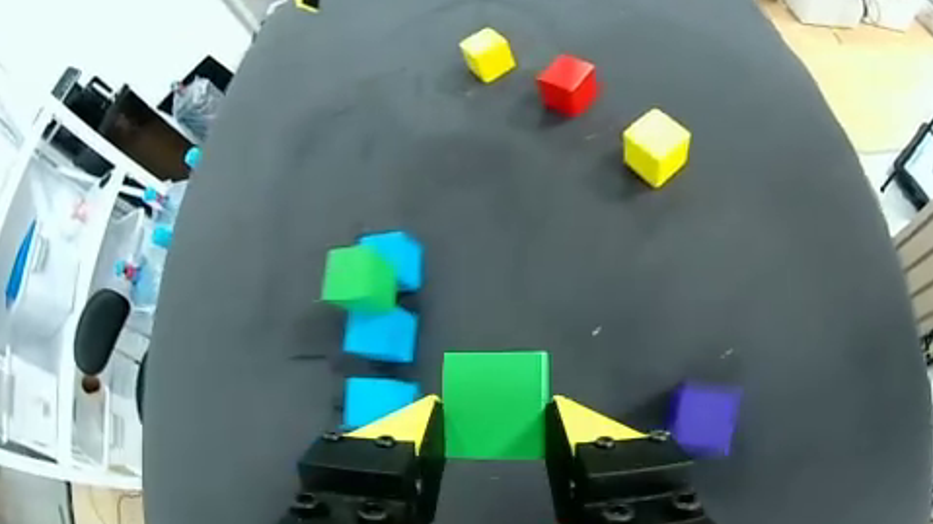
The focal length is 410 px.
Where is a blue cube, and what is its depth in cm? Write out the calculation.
Pixel: (400, 248)
Edge pixels: (379, 232), (422, 280)
Span in pixels = √((422 - 379)² + (280 - 232)²) = 64 px
True span ≈ 4.1 cm
Distance = focal length × true span / span in pixels = 410 × 4.1 / 64 = 26.3 cm
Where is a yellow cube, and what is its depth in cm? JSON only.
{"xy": [655, 141], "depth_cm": 22.4}
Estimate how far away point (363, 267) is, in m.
0.209
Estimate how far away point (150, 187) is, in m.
1.041
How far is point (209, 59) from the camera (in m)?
1.531
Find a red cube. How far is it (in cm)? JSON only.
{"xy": [567, 86], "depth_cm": 26.2}
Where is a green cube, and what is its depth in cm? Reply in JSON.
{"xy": [495, 392], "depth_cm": 10.9}
